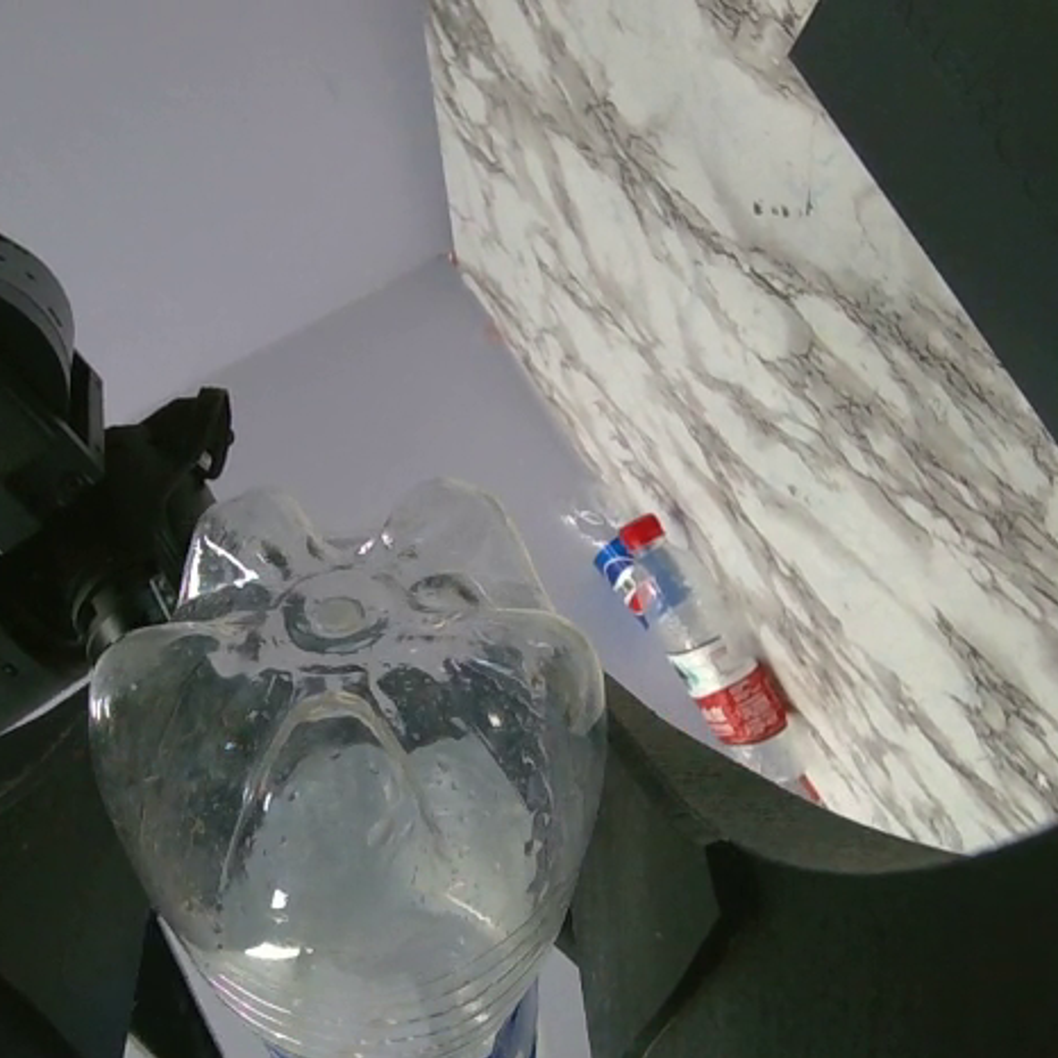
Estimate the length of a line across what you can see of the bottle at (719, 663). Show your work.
True span ~ 5.5 cm
Edges: (686, 684), (750, 645)
Apparent span = sqrt((750 - 686)**2 + (684 - 645)**2) = 75 px
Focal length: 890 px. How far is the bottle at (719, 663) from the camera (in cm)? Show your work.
Distance from the camera = focal length * true span / apparent span = 890 * 5.5 / 75 = 65.3 cm
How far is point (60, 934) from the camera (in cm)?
9.4
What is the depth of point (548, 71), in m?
0.523
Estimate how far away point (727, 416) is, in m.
0.530
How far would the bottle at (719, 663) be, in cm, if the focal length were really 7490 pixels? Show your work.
Distance from the camera = focal length * true span / apparent span = 7490 * 5.5 / 75 = 549.3 cm
